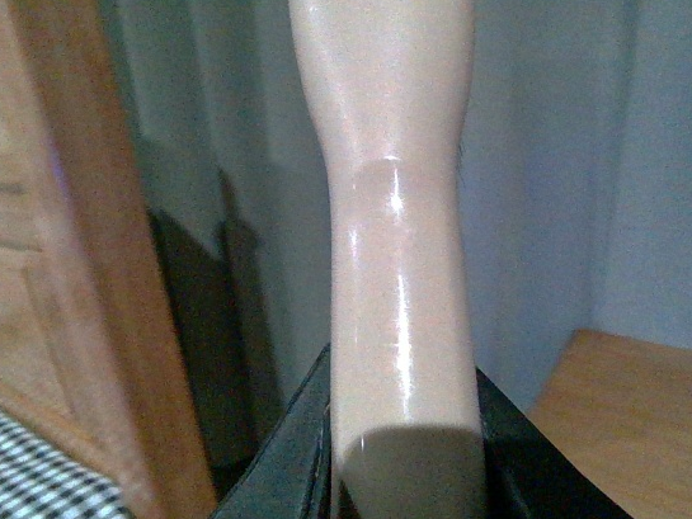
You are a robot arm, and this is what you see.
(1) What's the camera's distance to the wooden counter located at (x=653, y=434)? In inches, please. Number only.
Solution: 20.6
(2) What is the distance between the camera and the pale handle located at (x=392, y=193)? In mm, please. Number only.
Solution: 88
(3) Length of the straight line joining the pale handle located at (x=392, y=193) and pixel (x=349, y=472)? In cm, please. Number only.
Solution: 4.5
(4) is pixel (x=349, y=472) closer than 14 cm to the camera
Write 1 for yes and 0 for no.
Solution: 1
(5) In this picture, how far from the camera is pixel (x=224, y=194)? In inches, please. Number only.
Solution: 32.7
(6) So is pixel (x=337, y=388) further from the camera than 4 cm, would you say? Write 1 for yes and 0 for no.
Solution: 1
